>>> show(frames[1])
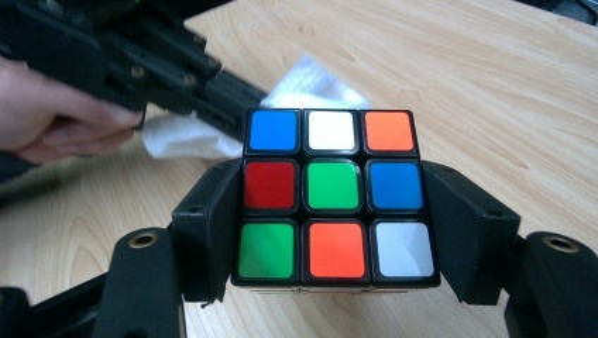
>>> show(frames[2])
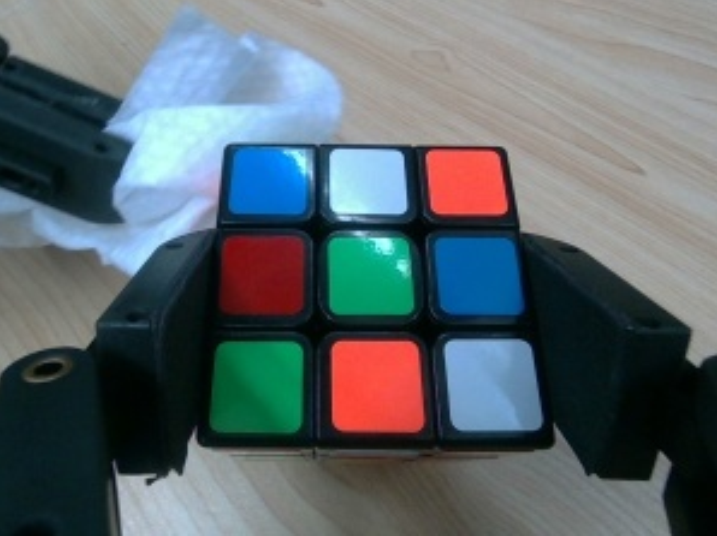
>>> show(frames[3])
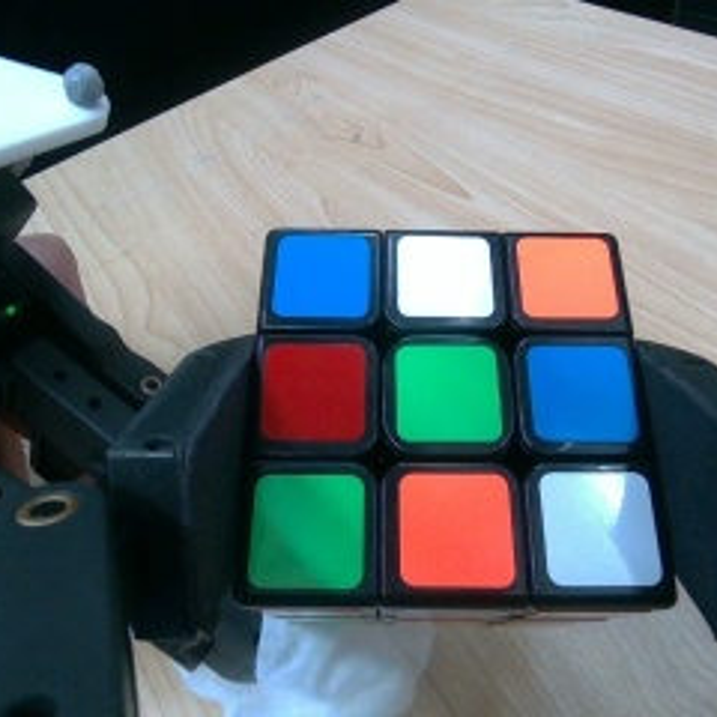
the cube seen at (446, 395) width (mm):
48
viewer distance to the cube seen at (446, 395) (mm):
81
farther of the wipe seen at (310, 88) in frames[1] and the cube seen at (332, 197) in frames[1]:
wipe
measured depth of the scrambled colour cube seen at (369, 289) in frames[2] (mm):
80
